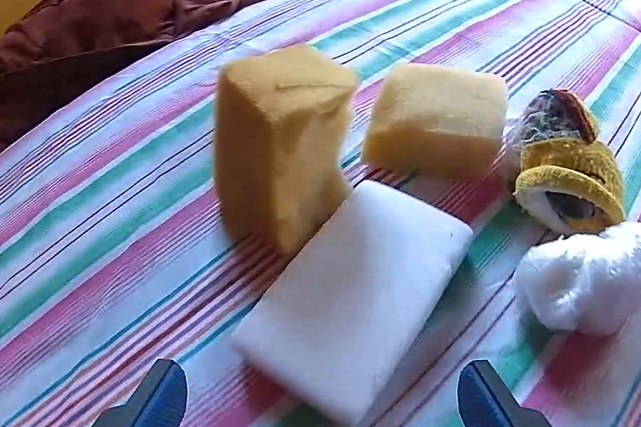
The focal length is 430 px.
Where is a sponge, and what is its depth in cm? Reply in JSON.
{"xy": [281, 111], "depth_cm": 14.6}
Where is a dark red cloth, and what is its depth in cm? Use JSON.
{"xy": [102, 22], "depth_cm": 35.6}
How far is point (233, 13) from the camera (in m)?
0.354
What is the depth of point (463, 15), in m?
0.318
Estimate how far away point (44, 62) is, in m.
0.324
